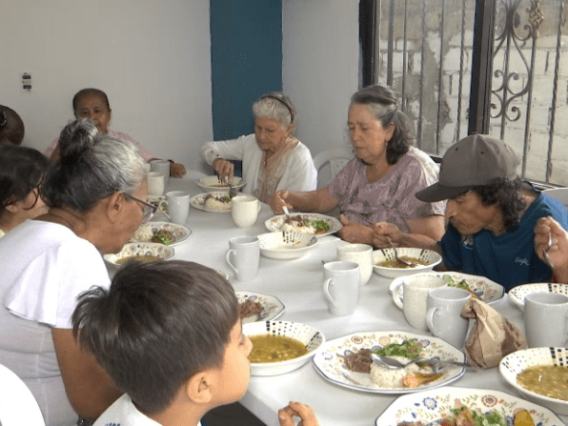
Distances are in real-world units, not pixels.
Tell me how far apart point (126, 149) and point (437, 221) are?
4.66 ft

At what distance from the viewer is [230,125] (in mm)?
4635

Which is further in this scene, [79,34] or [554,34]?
[79,34]

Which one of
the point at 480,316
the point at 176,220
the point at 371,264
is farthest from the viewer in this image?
the point at 176,220

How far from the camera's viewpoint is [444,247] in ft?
7.14

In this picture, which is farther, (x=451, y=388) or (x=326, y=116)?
(x=326, y=116)

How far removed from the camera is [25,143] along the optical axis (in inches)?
162

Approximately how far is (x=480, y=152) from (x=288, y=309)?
77cm

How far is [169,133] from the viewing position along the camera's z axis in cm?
467

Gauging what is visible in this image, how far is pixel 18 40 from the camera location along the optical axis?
401cm

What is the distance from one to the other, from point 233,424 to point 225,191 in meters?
1.17

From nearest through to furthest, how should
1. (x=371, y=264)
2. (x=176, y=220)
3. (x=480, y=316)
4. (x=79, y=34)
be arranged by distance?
(x=480, y=316), (x=371, y=264), (x=176, y=220), (x=79, y=34)

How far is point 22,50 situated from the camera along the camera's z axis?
4034 millimetres

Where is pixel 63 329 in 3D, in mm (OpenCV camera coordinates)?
(-445, 235, 1292)

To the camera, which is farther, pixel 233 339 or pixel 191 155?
pixel 191 155

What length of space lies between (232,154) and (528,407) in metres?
2.99

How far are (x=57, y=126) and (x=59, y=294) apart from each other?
10.5 ft

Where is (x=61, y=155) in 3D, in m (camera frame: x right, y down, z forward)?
(-0.52, -0.13, 1.49)

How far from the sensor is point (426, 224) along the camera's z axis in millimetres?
2507

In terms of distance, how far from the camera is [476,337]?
1243 mm

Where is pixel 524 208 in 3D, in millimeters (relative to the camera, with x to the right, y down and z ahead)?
(745, -15, 1918)

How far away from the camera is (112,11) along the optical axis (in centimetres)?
429

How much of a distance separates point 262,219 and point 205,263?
67cm
